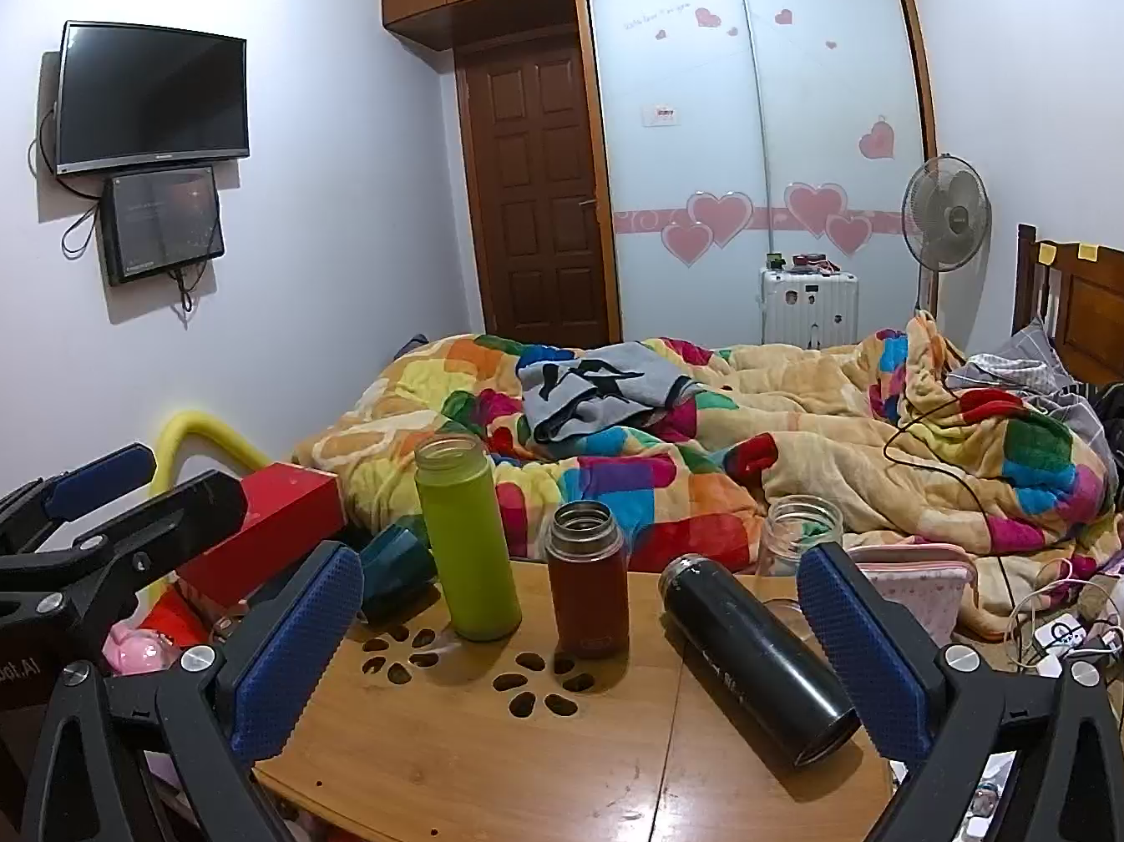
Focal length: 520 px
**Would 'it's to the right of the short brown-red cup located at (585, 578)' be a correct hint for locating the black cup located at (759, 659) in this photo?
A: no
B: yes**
B

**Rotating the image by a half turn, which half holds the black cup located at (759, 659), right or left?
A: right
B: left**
B

